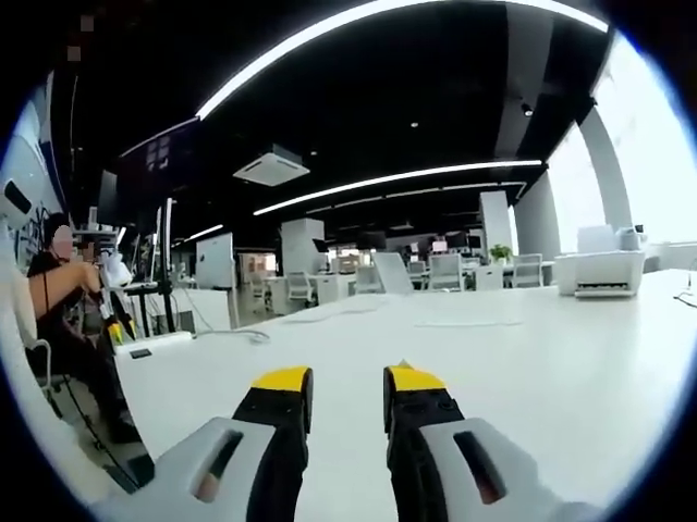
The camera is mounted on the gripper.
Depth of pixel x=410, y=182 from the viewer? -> 4456 millimeters.
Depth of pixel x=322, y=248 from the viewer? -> 4886 millimeters.
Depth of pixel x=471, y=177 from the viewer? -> 4161 millimeters.
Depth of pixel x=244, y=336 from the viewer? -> 518 millimeters.
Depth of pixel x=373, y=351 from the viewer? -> 404 millimeters.
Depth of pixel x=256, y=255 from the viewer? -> 4958 millimeters.
